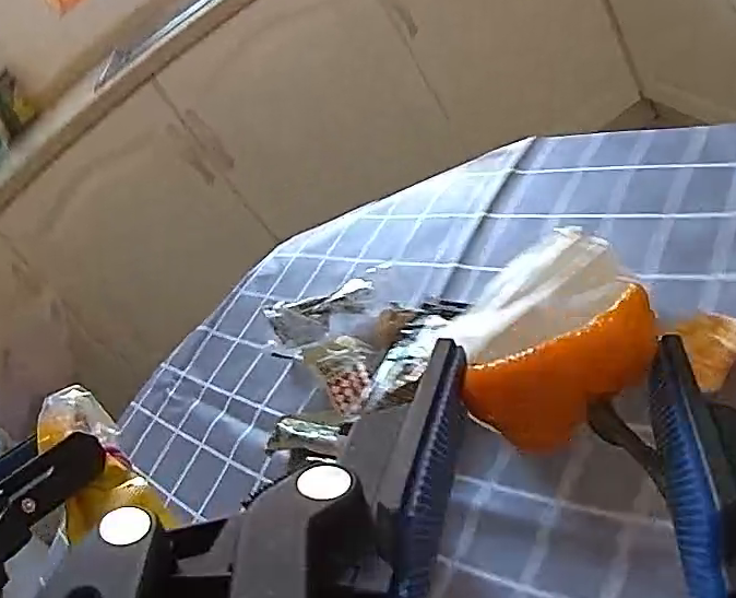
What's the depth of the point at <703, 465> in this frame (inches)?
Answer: 3.3 in.
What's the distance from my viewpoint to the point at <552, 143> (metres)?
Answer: 0.408 m.
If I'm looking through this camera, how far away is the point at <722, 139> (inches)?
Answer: 12.6 in.
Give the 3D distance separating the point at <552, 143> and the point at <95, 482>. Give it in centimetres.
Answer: 32.8 cm.
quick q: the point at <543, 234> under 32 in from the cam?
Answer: Yes.
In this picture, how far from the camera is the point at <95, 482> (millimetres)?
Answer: 238 mm.
